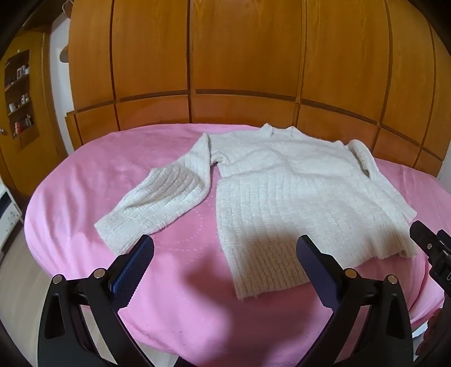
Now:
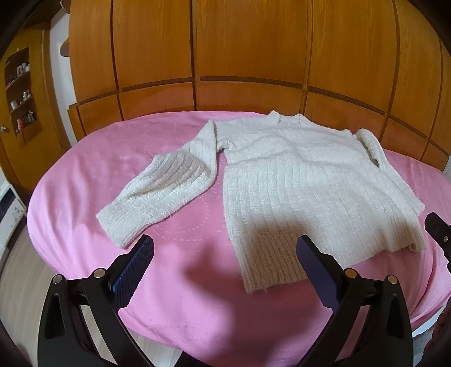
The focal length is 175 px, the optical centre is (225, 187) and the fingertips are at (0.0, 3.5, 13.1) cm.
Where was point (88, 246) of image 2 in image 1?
[86, 254]
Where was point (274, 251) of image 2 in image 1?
[264, 261]
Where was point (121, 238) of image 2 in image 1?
[119, 248]
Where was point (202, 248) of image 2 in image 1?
[196, 257]
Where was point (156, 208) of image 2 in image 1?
[152, 219]
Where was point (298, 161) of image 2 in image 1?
[289, 174]
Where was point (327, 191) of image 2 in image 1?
[317, 202]
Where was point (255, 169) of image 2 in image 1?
[247, 182]
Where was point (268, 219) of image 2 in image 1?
[259, 230]
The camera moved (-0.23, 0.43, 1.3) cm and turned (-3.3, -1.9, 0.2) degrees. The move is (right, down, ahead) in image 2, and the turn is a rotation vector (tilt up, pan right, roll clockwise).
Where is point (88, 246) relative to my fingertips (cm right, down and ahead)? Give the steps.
In image 1: (86, 254)
Lens distortion: too large to triangulate
Depth ≈ 18.9 cm
Right of the camera ≈ -20.5 cm
Down from the camera ≈ 8.8 cm
Offset = (right, down, depth) − fingertips = (-20.5, 8.8, 18.9) − (0.0, 3.5, 13.1) = (-20.5, 5.3, 5.8) cm
Between the fingers? no
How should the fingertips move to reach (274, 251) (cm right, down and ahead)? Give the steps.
In image 1: (264, 261)
Lens distortion: small
Without the rotation = (264, 261) rotated by (3.3, 1.9, -0.2) degrees = (269, 250)
Parallax in x = 269 − 274 = -5 px, too small to triangulate
Depth ≈ 19.2 cm
Right of the camera ≈ 5.8 cm
Down from the camera ≈ 7.6 cm
Offset = (right, down, depth) − fingertips = (5.8, 7.6, 19.2) − (0.0, 3.5, 13.1) = (5.8, 4.1, 6.1) cm
Between the fingers? no
